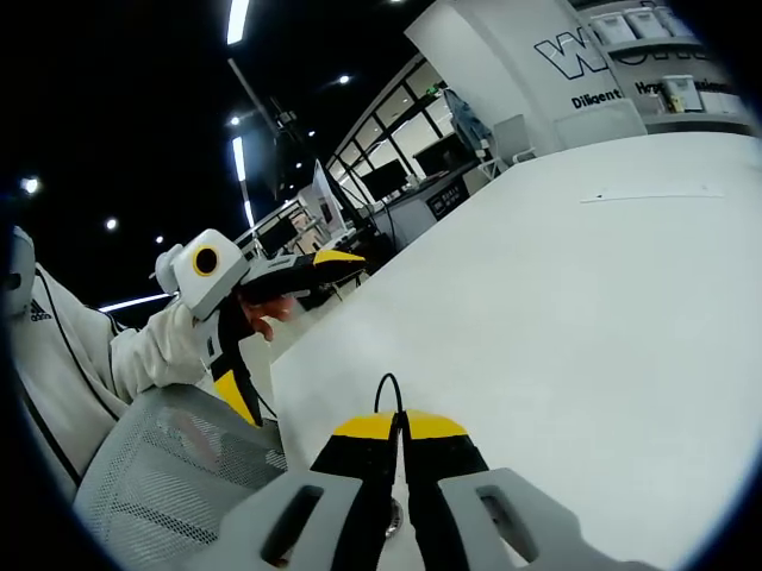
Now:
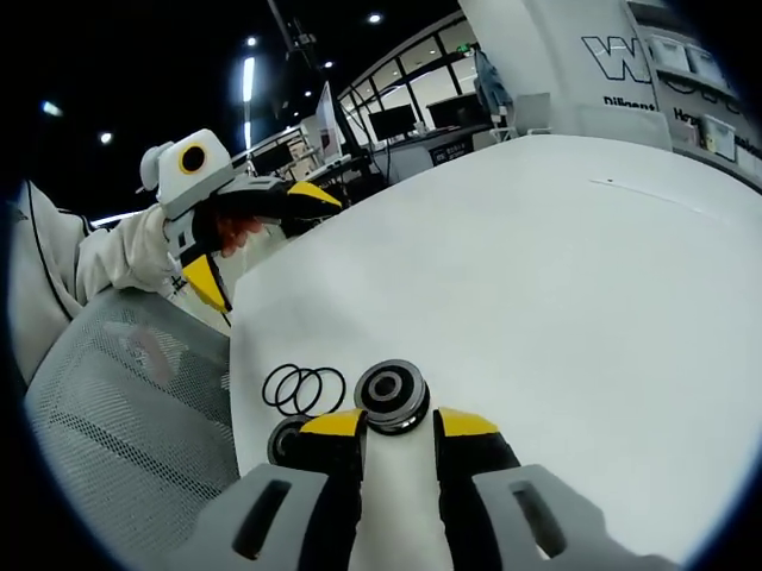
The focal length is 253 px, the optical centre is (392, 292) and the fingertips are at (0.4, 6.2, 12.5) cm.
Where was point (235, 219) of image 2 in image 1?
[263, 302]
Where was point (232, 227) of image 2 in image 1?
[262, 310]
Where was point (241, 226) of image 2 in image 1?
[271, 307]
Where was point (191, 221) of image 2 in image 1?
[217, 323]
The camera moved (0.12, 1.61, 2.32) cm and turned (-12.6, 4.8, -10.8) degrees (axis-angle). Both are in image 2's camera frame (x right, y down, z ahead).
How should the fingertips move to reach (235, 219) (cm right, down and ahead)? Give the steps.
In image 1: (263, 302)
Lens distortion: too large to triangulate
Depth ≈ 20.9 cm
Right of the camera ≈ -15.6 cm
Down from the camera ≈ -7.3 cm
From the fingertips = (right, down, depth) − fingertips = (-15.6, -7.3, 20.9) − (0.4, 6.2, 12.5) = (-16.0, -13.5, 8.4) cm
Is that point where the fingertips would close? no
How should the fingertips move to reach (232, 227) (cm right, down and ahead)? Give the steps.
In image 1: (262, 310)
Lens distortion: too large to triangulate
Depth ≈ 21.3 cm
Right of the camera ≈ -16.1 cm
Down from the camera ≈ -6.6 cm
From the fingertips = (right, down, depth) − fingertips = (-16.1, -6.6, 21.3) − (0.4, 6.2, 12.5) = (-16.5, -12.8, 8.8) cm
Is that point where the fingertips would close? no
